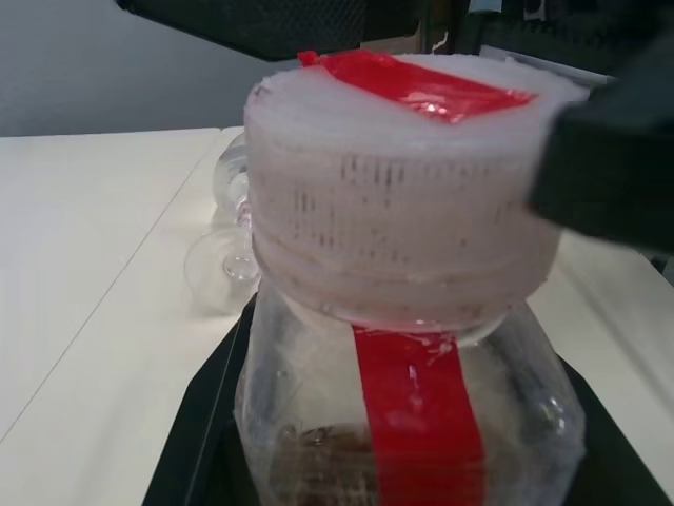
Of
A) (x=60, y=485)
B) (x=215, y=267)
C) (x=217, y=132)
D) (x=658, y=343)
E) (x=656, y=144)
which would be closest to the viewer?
(x=656, y=144)

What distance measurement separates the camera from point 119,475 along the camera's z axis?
19.4 centimetres

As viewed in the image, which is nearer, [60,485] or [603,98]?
[603,98]

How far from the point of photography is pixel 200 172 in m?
0.445

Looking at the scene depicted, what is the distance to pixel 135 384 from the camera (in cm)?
23.5

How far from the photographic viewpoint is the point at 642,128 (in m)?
0.052

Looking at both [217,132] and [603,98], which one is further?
[217,132]

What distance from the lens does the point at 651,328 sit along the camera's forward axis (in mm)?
252

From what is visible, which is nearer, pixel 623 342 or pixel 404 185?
pixel 404 185

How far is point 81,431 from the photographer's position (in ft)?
0.701

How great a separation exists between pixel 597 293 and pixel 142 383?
11.51 inches

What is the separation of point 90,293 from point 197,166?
0.206 m

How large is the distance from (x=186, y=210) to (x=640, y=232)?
37.4 centimetres

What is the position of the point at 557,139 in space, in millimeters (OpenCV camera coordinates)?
(32, -17, 60)

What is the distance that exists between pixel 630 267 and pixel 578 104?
0.968ft

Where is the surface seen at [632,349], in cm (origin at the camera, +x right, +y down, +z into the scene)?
(17.3, 5.5, 24.1)

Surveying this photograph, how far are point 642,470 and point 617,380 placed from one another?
0.201m

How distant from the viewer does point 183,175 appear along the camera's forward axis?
44.0 centimetres

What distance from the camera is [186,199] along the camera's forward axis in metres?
0.398

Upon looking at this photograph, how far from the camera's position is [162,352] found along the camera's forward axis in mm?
253

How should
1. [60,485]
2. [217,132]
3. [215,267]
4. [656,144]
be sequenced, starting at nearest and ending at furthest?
[656,144] → [60,485] → [215,267] → [217,132]

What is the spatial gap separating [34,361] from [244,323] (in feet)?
0.829

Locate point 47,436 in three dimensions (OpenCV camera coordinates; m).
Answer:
(-0.150, 0.094, 0.212)
